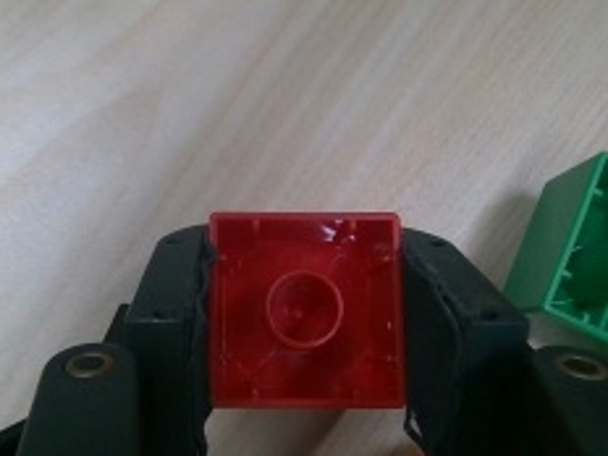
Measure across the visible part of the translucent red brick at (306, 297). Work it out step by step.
True size: about 3.0 cm
Edge pixels: (306, 213), (306, 407)
Size in pixels = 407 - 213 = 194 px
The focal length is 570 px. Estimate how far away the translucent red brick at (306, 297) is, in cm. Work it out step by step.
Distance = focal length * true size / size in pixels = 570 * 3.0 / 194 = 8.8 cm
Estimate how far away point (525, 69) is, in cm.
13.0
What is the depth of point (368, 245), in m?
0.09
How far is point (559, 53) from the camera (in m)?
0.13
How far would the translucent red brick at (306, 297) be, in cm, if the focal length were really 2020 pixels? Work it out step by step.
Distance = focal length * true size / size in pixels = 2020 * 3.0 / 194 = 31.2 cm
